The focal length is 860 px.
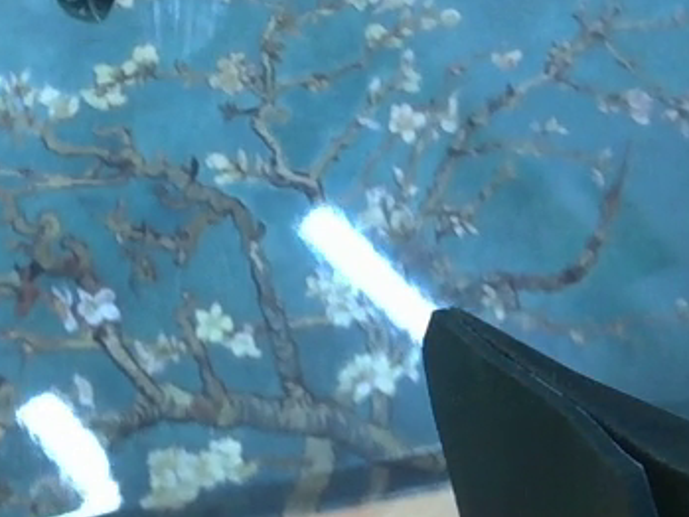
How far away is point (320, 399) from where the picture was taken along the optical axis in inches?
13.59

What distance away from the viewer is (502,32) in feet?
1.20

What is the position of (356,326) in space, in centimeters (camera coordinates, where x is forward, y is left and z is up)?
(34.8, -0.3, -2.7)

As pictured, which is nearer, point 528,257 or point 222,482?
point 222,482

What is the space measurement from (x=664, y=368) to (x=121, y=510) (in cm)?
22.4

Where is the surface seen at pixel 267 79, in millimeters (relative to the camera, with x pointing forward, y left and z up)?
(345, 32, 73)

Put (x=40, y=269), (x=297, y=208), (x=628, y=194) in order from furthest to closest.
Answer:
(x=628, y=194) → (x=297, y=208) → (x=40, y=269)

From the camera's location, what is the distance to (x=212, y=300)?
0.34m

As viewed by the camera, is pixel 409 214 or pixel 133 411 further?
pixel 409 214

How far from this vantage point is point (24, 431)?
0.32 meters

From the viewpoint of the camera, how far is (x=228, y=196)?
0.34 metres

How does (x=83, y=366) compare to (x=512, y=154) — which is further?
(x=512, y=154)

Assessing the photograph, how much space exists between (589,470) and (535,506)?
1.5 centimetres

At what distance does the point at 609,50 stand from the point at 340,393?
181 mm

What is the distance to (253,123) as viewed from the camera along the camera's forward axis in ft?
1.13

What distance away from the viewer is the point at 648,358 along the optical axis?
0.37 metres

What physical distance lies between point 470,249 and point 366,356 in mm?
60

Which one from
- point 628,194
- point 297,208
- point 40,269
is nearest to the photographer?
point 40,269

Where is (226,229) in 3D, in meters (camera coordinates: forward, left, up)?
(0.339, 0.048, 0.011)

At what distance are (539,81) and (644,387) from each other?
13.0cm

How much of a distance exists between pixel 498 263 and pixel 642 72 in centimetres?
10.2

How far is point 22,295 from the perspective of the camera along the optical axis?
0.32 meters

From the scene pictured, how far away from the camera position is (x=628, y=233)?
1.224 feet
